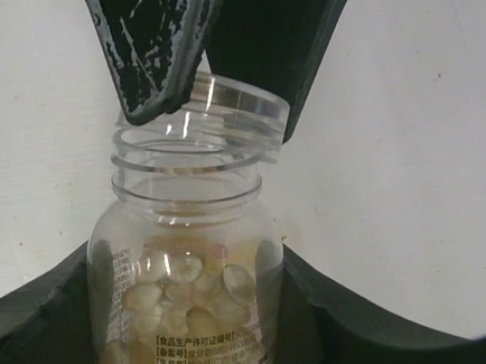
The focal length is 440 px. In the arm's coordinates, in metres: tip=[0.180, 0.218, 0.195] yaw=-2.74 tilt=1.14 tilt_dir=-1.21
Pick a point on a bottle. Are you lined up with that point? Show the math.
Bottle: at (186, 249)
Going straight down, the gripper lands at: (185, 245)
Gap right in the image ≈ -0.004 m
Gap up in the image ≈ -0.008 m
Image right, in the arm's axes = (cos(yaw), sin(yaw)) = (cos(-2.74), sin(-2.74)) = (-0.920, -0.391)
Image up, in the arm's axes = (-sin(yaw), cos(yaw)) = (0.391, -0.920)
Move = gap right * image right + gap up * image up = -0.004 * (-0.920, -0.391) + (-0.008) * (0.391, -0.920) = (0.001, 0.009) m
Target = tip + move = (0.180, 0.218) + (0.001, 0.009) = (0.181, 0.227) m
Distance to move = sqrt(0.001^2 + 0.009^2) = 0.009 m
Lined up (within 0.02 m)? 0.009 < 0.02, so yes
